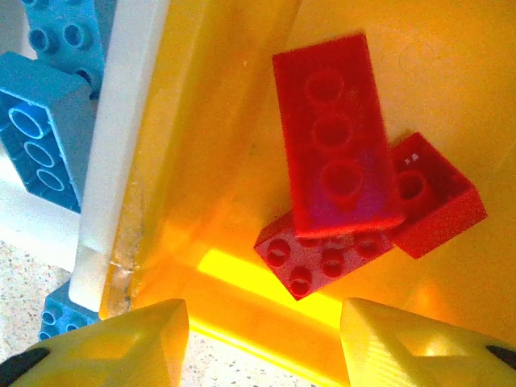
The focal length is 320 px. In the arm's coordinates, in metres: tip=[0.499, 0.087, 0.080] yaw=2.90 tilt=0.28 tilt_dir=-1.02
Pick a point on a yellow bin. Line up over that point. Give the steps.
Yellow bin: at (208, 181)
Going straight down, the gripper lands at: (277, 271)
Gap right in the image ≈ -0.022 m
Gap up in the image ≈ 0.035 m
Image right, in the arm's axes = (cos(yaw), sin(yaw)) = (cos(2.90), sin(2.90)) = (-0.971, 0.239)
Image up, in the arm's axes = (-sin(yaw), cos(yaw)) = (-0.239, -0.971)
Move = gap right * image right + gap up * image up = -0.022 * (-0.971, 0.239) + 0.035 * (-0.239, -0.971) = (0.013, -0.039) m
Target = tip + move = (0.499, 0.087) + (0.013, -0.039) = (0.512, 0.048) m
Length of the move = sqrt(0.013^2 + (-0.039)^2) = 0.041 m
Lined up before moving (within 0.02 m)? 0.041 >= 0.02, so no
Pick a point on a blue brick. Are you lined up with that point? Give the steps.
Blue brick: at (47, 118)
Going straight down, the gripper lands at: (277, 271)
Gap right in the image ≈ -0.084 m
Gap up in the image ≈ 0.057 m
Image right, in the arm's axes = (cos(yaw), sin(yaw)) = (cos(2.90), sin(2.90)) = (-0.971, 0.239)
Image up, in the arm's axes = (-sin(yaw), cos(yaw)) = (-0.239, -0.971)
Move = gap right * image right + gap up * image up = -0.084 * (-0.971, 0.239) + 0.057 * (-0.239, -0.971) = (0.068, -0.075) m
Target = tip + move = (0.499, 0.087) + (0.068, -0.075) = (0.567, 0.012) m
Length of the move = sqrt(0.068^2 + (-0.075)^2) = 0.101 m
Lined up (within 0.02 m)? 0.101 >= 0.02, so no
